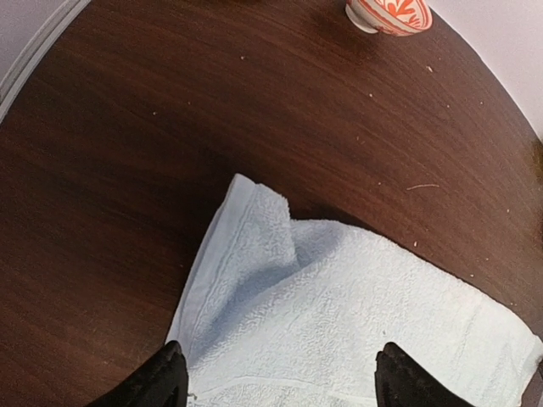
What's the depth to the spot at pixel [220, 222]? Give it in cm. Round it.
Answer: 17
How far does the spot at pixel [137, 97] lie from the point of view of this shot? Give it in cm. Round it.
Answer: 18
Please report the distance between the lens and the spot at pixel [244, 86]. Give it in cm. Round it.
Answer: 21
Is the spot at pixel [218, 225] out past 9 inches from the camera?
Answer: No
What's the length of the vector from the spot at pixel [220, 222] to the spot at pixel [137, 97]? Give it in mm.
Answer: 110
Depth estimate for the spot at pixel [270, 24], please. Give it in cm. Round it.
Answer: 22
